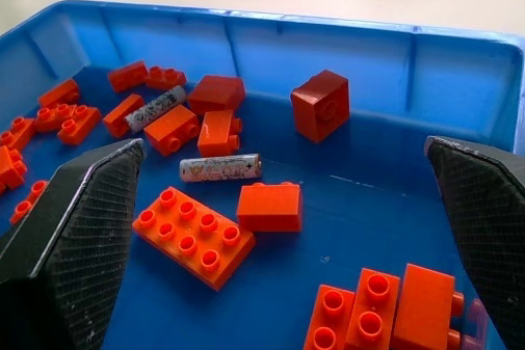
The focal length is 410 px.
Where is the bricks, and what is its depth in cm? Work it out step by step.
Position in the image: (194, 236)
Opposite edges: (175, 260), (211, 209)
Span in the image = √((211 − 175)² + (260 − 209)²) = 62 px
Real span ≈ 2.9 cm
Depth = focal length × real span / span in the image = 410 × 2.9 / 62 = 19.2 cm
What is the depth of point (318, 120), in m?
0.23
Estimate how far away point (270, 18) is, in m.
0.24
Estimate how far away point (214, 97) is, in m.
0.27
